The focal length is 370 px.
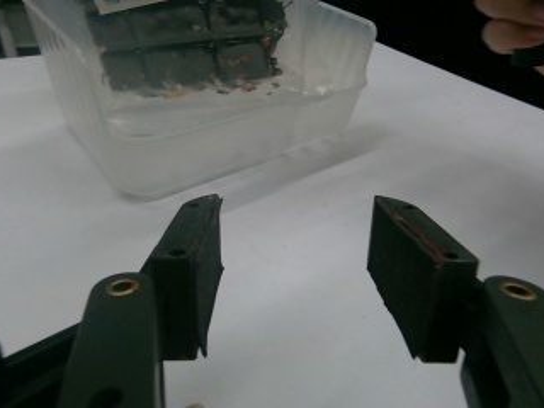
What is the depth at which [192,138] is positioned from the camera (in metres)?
0.223

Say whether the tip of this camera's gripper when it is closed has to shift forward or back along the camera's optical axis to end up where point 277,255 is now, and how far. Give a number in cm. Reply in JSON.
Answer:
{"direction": "forward", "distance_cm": 10.6}

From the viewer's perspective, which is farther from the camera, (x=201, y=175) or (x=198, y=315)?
(x=201, y=175)

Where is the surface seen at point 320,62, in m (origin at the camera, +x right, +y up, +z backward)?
(0.045, 0.133, -0.346)

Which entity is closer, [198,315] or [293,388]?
[198,315]

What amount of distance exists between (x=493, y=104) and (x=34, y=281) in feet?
1.719

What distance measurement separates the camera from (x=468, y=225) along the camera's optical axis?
10.76 inches

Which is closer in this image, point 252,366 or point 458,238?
point 252,366

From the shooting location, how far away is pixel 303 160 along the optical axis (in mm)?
302

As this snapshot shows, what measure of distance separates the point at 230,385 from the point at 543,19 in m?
0.273

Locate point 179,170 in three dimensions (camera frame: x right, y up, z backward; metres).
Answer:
(-0.059, 0.021, -0.234)

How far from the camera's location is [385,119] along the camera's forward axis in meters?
0.387

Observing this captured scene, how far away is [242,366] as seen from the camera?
0.166 m

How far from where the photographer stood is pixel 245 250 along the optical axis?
0.719 ft

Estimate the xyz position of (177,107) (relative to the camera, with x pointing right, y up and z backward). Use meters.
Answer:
(-0.084, 0.085, -0.324)

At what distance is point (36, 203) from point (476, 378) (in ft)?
0.784

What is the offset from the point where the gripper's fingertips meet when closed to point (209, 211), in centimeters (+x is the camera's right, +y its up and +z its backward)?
(-2.2, 0.6, 1.9)

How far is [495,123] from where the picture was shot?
1.412 feet

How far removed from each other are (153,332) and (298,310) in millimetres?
145

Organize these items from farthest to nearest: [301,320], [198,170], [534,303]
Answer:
[198,170]
[301,320]
[534,303]

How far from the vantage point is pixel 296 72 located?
0.367m

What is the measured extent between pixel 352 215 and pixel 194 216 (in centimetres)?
18.5

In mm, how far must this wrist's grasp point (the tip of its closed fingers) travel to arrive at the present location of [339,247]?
127

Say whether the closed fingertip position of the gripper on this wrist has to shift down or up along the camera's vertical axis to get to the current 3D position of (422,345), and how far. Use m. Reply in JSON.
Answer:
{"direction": "down", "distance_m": 0.022}

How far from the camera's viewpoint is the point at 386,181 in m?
0.301

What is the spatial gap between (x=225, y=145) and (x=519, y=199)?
0.248 metres

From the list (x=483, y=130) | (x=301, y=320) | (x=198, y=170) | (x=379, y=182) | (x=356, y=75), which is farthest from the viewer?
(x=483, y=130)
